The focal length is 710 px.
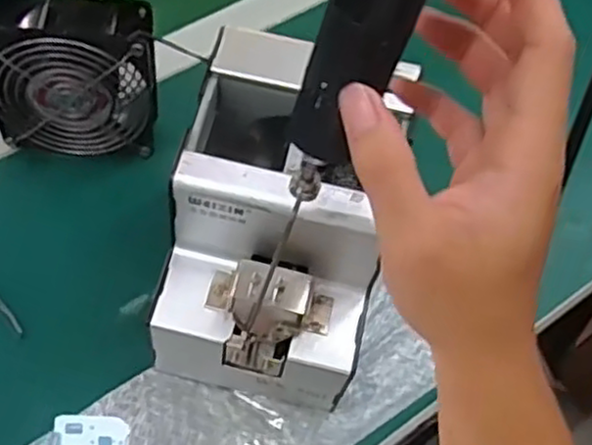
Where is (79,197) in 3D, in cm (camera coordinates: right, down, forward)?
(-16.4, -1.9, 53.4)

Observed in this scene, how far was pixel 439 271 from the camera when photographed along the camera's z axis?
262 mm

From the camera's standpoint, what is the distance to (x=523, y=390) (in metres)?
0.299

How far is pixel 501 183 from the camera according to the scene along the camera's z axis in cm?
26.5

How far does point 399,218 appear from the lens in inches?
10.18

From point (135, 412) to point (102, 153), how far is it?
0.211m

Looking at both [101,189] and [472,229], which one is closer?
[472,229]

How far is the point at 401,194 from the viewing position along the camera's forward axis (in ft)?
0.848

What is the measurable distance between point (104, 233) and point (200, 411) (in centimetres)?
15.0

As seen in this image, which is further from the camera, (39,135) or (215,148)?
(39,135)

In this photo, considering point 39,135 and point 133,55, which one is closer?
point 133,55

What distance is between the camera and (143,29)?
1.624 ft

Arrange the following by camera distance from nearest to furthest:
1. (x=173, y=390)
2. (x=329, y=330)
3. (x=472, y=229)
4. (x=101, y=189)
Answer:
(x=472, y=229), (x=329, y=330), (x=173, y=390), (x=101, y=189)

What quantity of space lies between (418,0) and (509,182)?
0.250 feet

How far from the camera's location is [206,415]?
45.8 centimetres

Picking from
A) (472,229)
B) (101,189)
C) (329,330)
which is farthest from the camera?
(101,189)

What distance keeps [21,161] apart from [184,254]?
20.5 centimetres

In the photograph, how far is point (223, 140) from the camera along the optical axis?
0.476m

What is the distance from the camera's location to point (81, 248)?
0.508 metres

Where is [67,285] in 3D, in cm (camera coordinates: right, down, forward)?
(-16.2, 4.5, 49.2)

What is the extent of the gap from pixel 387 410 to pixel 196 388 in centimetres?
13.0

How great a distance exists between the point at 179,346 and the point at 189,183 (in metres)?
0.136

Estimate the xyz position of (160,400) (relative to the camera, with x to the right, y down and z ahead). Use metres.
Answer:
(-0.089, 0.117, 0.456)
